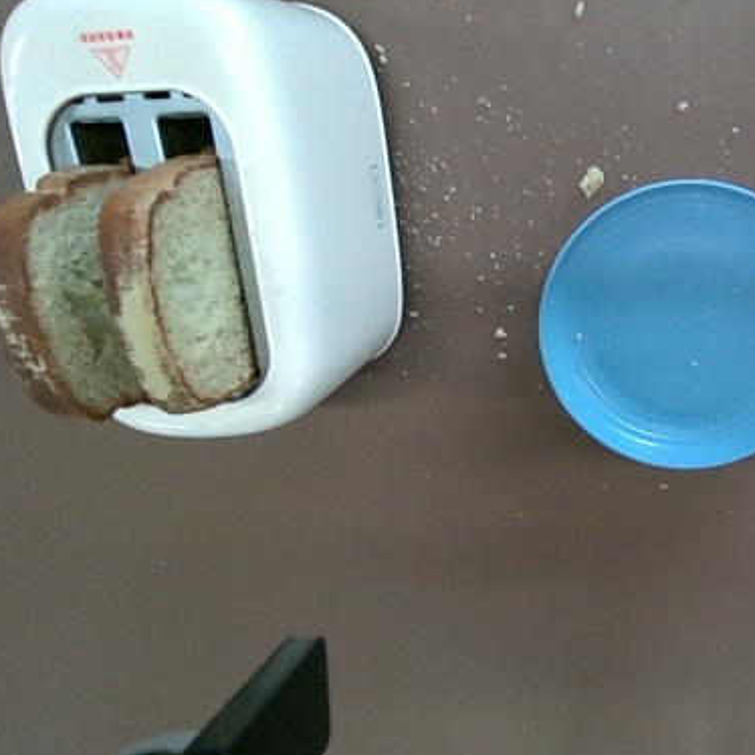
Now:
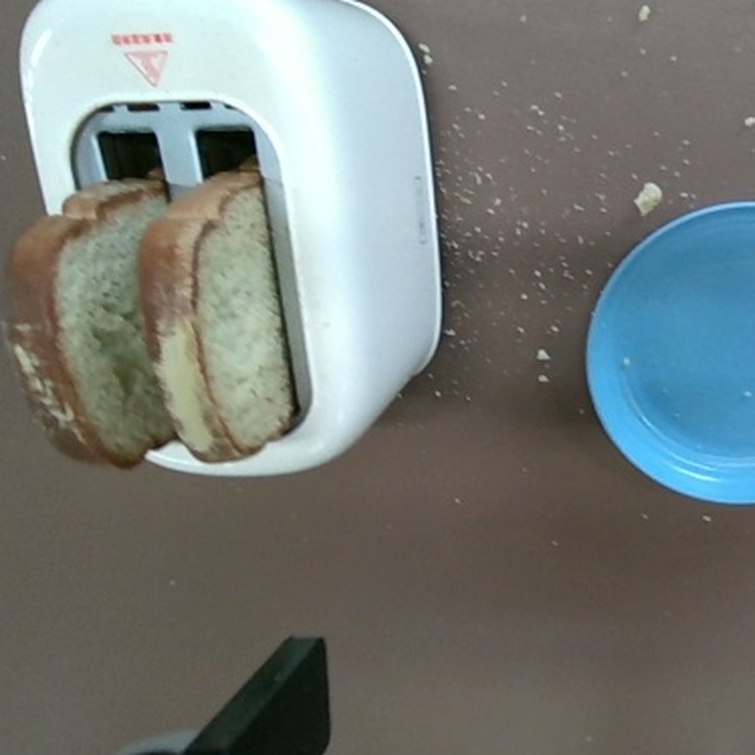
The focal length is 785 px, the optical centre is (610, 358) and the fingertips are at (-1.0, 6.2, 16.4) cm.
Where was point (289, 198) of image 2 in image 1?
[243, 177]
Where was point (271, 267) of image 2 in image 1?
[229, 240]
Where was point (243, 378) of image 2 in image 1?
[201, 337]
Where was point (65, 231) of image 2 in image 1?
[37, 202]
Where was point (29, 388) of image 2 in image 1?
[6, 343]
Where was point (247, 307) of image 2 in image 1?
[205, 273]
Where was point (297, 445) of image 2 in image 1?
[258, 405]
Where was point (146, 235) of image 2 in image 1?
[106, 202]
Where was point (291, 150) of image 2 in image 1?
[243, 133]
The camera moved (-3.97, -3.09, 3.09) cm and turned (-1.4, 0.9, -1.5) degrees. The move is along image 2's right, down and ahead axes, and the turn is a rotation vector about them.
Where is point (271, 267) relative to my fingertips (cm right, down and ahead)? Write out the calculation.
In image 1: (229, 240)
Lens distortion: small
Without the rotation = (229, 240) rotated by (1.4, -0.9, 1.5) degrees = (216, 209)
Disparity in y = 209 − 267 = -58 px
Pixels from centre = 209 − 358 = -149 px
Depth = (focal length × move down − pixels from centre × move ahead) ÷ disparity = (785 × (-3.09) − (-149) × 3.09) ÷ (-58) = (-2425.65 − (-460.41)) ÷ (-58) = -1965.24 ÷ (-58) = 33.9 cm
Right of the camera = (x − centre x) × depth ÷ focal length = (271 − 610) × 33.9 ÷ 785 = -14.6 cm
Down from the camera = (y − centre y) × depth ÷ focal length = (267 − 358) × 33.9 ÷ 785 = -3.9 cm
Offset = (right, down, depth) − fingertips = (-14.6, -3.9, 33.9) − (-1.0, 6.2, 16.4) = (-13.6, -10.1, 17.5) cm
Between the fingers? no
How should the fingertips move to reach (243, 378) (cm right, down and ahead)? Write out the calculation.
In image 1: (201, 337)
Lens distortion: small
Without the rotation = (201, 337) rotated by (1.4, -0.9, 1.5) degrees = (186, 307)
Disparity in y = 307 − 378 = -71 px
Pixels from centre = 307 − 358 = -51 px
Depth = (focal length × move down − pixels from centre × move ahead) ÷ disparity = (785 × (-3.09) − (-51) × 3.09) ÷ (-71) = (-2425.65 − (-157.59)) ÷ (-71) = -2268.06 ÷ (-71) = 31.9 cm
Right of the camera = (x − centre x) × depth ÷ focal length = (243 − 610) × 31.9 ÷ 785 = -14.9 cm
Down from the camera = (y − centre y) × depth ÷ focal length = (378 − 358) × 31.9 ÷ 785 = 0.8 cm
Offset = (right, down, depth) − fingertips = (-14.9, 0.8, 31.9) − (-1.0, 6.2, 16.4) = (-13.9, -5.4, 15.5) cm
Between the fingers? no
